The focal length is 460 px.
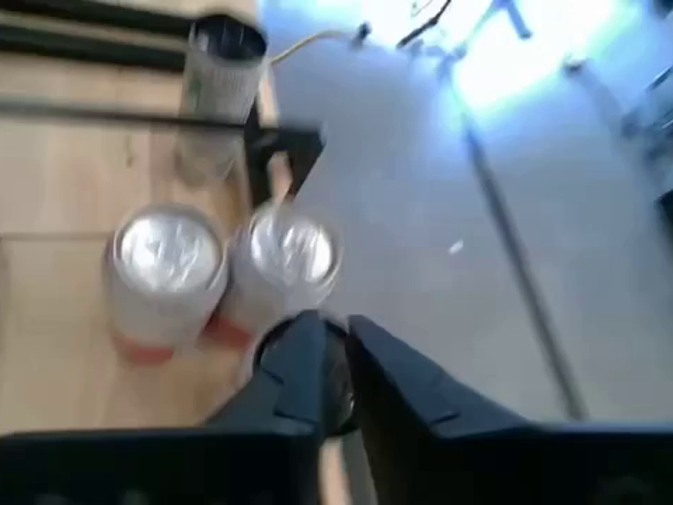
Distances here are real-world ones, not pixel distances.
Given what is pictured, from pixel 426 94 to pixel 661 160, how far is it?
148.5 centimetres

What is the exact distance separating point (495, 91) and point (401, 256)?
3.952 ft

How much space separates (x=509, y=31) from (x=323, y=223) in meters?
2.839

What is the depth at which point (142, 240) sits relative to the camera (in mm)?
217

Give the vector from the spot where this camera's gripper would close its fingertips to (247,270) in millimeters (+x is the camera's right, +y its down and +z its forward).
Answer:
(-51, -9, 132)

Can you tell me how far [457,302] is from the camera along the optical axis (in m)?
1.595

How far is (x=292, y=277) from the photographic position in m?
0.244

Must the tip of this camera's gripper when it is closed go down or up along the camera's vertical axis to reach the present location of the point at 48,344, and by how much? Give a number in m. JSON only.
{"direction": "down", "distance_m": 0.042}

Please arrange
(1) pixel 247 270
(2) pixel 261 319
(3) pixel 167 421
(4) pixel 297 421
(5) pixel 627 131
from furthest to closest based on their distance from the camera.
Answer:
(5) pixel 627 131 → (3) pixel 167 421 → (2) pixel 261 319 → (1) pixel 247 270 → (4) pixel 297 421

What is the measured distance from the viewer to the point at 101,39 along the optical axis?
0.446 meters

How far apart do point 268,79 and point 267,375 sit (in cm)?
50.4

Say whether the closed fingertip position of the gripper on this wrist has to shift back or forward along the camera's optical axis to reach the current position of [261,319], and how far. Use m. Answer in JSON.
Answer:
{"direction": "forward", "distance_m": 0.159}

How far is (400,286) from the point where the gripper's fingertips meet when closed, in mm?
1433

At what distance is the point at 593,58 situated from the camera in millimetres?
2860

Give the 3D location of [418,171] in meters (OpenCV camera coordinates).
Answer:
(0.319, -0.318, 1.819)

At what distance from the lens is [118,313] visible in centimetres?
23.0

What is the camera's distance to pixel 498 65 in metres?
2.419

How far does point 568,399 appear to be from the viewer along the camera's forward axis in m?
1.593

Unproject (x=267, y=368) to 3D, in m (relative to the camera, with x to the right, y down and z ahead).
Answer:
(-0.011, 0.019, 0.073)

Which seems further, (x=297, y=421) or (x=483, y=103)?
(x=483, y=103)

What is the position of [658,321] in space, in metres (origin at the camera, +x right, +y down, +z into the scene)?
(1.330, 0.288, 1.968)

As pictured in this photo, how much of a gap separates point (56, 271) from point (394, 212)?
4.693ft

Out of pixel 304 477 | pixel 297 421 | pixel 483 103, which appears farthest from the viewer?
pixel 483 103

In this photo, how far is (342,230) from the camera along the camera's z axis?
154.0cm

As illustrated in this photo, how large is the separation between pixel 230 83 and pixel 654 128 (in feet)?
10.105

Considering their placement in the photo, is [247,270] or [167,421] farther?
[167,421]

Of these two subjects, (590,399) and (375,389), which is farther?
(590,399)
